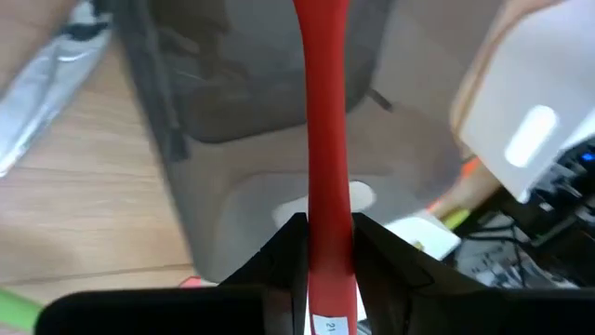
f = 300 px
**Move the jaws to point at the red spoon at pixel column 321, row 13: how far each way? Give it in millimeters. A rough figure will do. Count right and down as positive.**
(-4, -69)

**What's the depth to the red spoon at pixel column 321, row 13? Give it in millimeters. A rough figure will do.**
88

